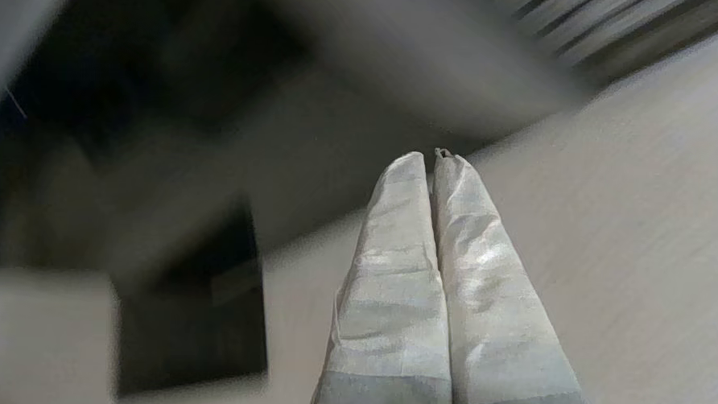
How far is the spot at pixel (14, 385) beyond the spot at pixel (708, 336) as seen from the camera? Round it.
Approx. 76 cm
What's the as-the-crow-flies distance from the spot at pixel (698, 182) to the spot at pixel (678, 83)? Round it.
Approx. 5 cm
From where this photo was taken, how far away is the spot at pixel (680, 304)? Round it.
Approx. 24 cm
